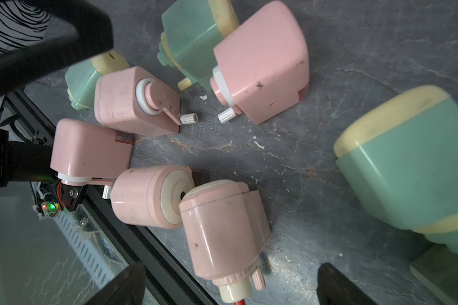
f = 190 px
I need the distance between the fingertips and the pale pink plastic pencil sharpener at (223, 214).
The straight-line distance between the gripper tips and the pale pink plastic pencil sharpener at (223, 214) is 0.044 m.

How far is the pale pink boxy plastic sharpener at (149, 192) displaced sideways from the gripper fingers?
Lining my fingers up with the pale pink boxy plastic sharpener at (149, 192) takes a sideways move of 0.069 m to the left.

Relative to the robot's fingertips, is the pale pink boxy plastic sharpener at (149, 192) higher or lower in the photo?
In the photo, the pale pink boxy plastic sharpener at (149, 192) appears higher than the robot's fingertips.

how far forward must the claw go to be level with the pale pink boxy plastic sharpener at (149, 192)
The pale pink boxy plastic sharpener at (149, 192) lies ahead of the gripper tips, along the gripper axis, by 0.068 m.

